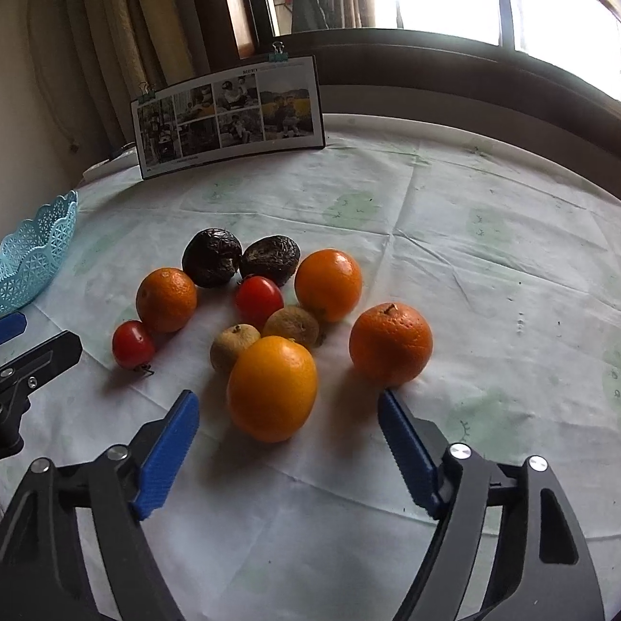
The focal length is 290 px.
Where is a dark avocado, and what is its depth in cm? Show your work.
Pixel: (213, 253)
Edge pixels: (190, 241), (234, 274)
Span in pixels = sqrt((234 - 190)^2 + (274 - 241)^2) = 55 px
Real span ≈ 3.5 cm
Depth = focal length * real span / span in pixels = 290 * 3.5 / 55 = 18.5 cm
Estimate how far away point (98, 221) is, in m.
0.327
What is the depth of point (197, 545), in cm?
9.4
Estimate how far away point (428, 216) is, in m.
0.216
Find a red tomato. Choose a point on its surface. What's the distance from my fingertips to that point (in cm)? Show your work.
Where the fingertips would meet: at (291, 395), depth ≈ 12.9 cm
Red tomato: at (258, 296), depth ≈ 15.5 cm
Forward = object depth - fingertip depth = 15.5 - 12.9 = 2.6 cm
Right of the fingertips ≈ -1.7 cm
Down from the fingertips ≈ -4.6 cm
Straight-line distance = sqrt(forward^2 + right^2 + down^2) = sqrt(2.6^2 + (-1.7)^2 + (-4.6)^2) = 5.6 cm
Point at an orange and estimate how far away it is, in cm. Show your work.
Pixel: (273, 376)
Edge pixels: (251, 435), (293, 341)
Span in pixels = sqrt((293 - 251)^2 + (435 - 341)^2) = 103 px
Real span ≈ 4.2 cm
Depth = focal length * real span / span in pixels = 290 * 4.2 / 103 = 11.8 cm
